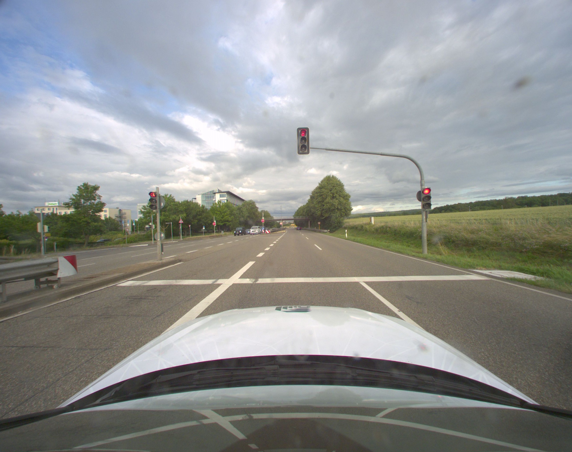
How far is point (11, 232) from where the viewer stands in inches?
1722

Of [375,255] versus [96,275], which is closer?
[96,275]

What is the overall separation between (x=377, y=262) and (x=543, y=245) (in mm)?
6825

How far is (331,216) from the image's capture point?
48434 millimetres

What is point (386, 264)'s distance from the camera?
8266 millimetres

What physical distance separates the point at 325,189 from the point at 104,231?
4781cm

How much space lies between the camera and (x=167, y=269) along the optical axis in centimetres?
815

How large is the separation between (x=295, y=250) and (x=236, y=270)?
6088 millimetres

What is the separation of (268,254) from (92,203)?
53.6 m

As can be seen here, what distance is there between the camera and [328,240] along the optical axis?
75.1 feet

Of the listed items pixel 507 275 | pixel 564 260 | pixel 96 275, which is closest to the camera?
pixel 507 275

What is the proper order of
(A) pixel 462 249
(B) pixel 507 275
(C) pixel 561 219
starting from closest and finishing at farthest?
(B) pixel 507 275, (A) pixel 462 249, (C) pixel 561 219

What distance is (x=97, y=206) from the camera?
43936mm

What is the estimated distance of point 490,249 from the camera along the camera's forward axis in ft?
35.0

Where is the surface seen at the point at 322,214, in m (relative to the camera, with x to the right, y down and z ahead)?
(7.47, -2.40, 49.64)

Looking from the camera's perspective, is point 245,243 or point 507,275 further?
point 245,243

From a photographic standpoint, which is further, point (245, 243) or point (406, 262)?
point (245, 243)

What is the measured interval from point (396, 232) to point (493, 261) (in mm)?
12161

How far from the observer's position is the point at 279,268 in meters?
7.67

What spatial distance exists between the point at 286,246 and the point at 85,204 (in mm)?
51474

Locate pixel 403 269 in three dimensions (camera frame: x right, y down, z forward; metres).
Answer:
(3.84, 1.50, 7.26)

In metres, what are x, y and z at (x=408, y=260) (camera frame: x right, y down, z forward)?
(4.97, 1.48, 8.94)

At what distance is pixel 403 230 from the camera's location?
2028 centimetres
